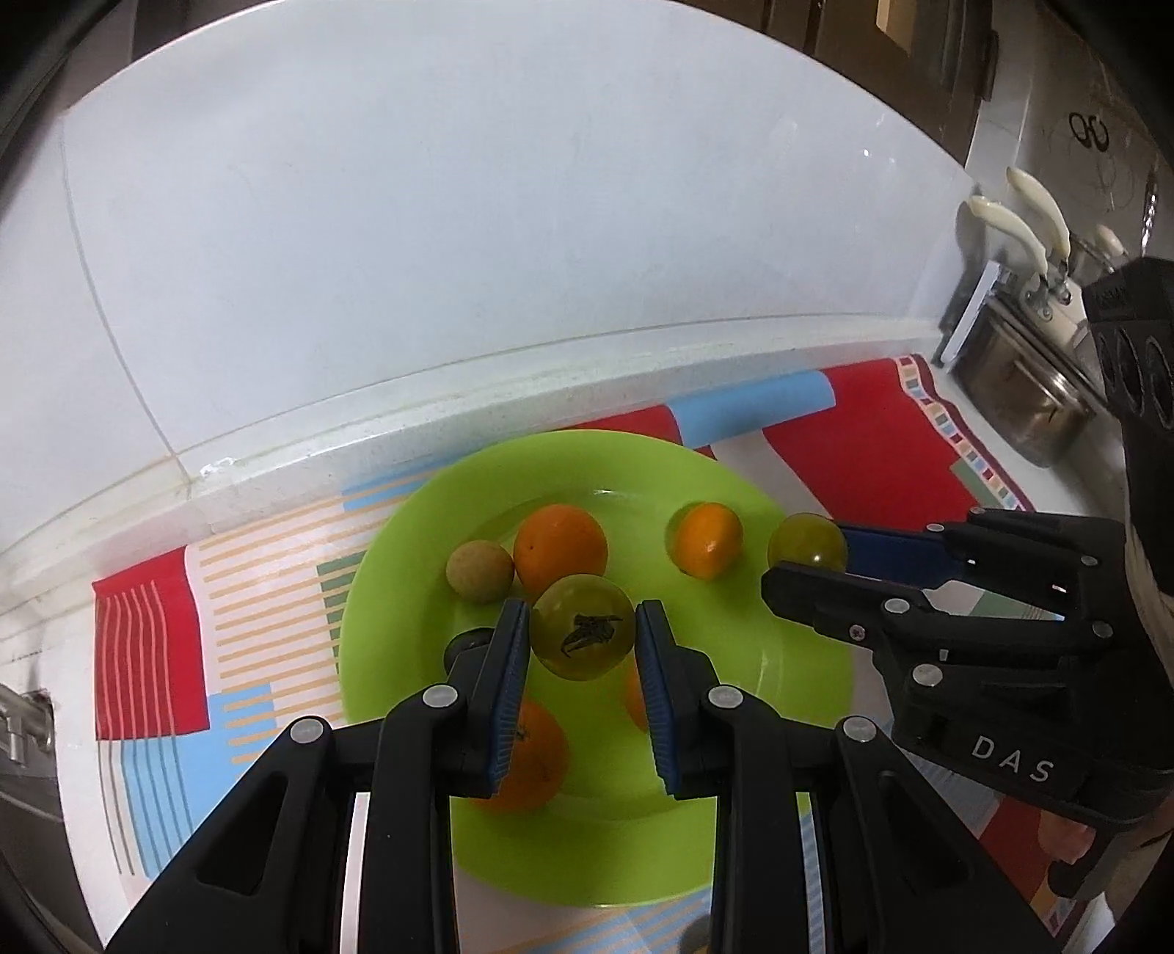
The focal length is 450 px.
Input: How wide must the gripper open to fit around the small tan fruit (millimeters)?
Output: 28 mm
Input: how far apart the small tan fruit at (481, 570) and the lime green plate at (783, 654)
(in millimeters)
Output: 135 mm
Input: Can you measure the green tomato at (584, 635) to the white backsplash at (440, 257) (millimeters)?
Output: 155 mm
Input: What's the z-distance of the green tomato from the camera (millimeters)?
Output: 105 mm
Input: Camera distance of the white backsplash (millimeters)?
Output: 161 mm
